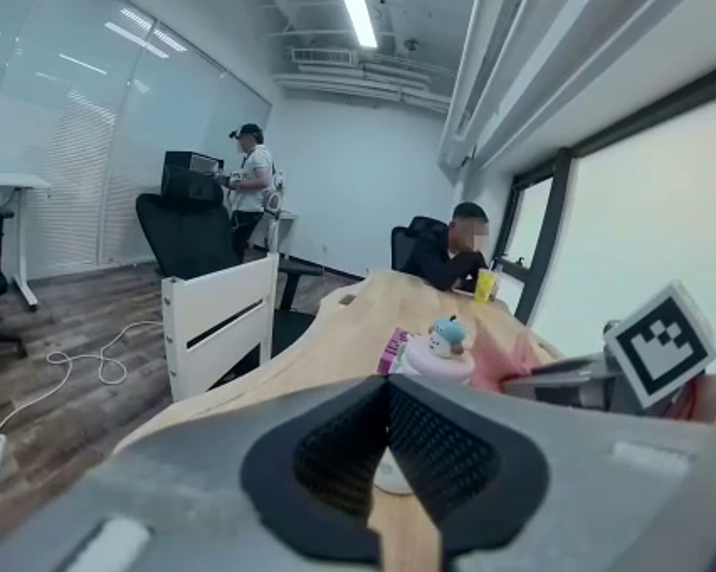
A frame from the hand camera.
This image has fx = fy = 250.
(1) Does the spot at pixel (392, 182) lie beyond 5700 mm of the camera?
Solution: no
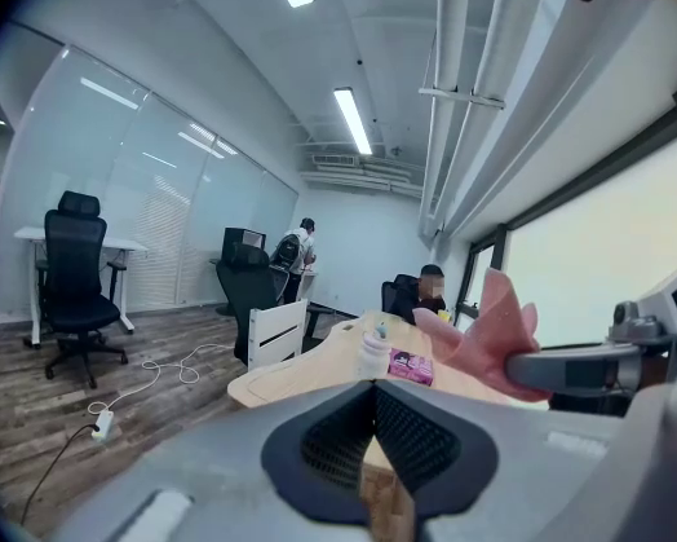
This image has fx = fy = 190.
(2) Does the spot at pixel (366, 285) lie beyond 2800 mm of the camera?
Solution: yes
